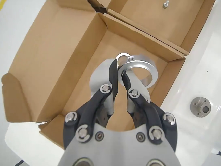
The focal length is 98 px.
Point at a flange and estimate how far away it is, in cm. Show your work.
Position in the image: (200, 106)
Edges: (200, 96), (200, 117)
Size in the image = 117 − 96 = 21 px
True size ≈ 5.6 cm
Depth = focal length × true size / size in the image = 98 × 5.6 / 21 = 26.1 cm
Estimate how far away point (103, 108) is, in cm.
8.3
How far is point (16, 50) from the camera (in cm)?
35.2
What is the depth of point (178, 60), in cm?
22.8
